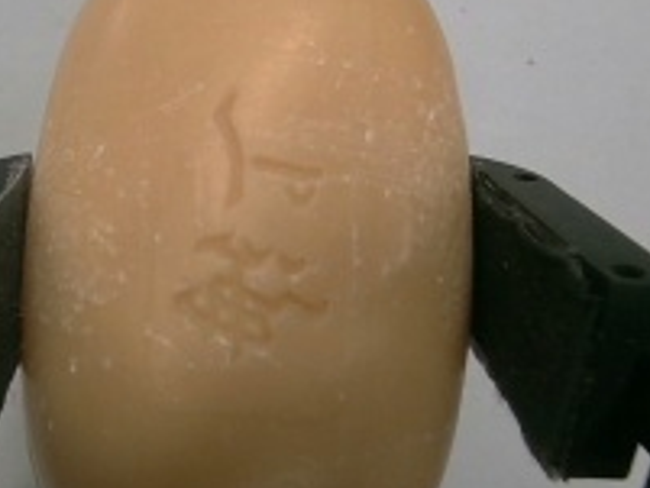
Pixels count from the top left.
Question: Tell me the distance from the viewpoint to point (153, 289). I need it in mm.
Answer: about 72 mm

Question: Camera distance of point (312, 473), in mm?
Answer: about 77 mm

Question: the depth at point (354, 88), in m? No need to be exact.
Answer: about 0.08 m

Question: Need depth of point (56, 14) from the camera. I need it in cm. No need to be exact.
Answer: about 15 cm

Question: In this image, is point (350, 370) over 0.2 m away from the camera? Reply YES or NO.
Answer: NO

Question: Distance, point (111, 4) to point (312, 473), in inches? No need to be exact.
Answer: about 2 in

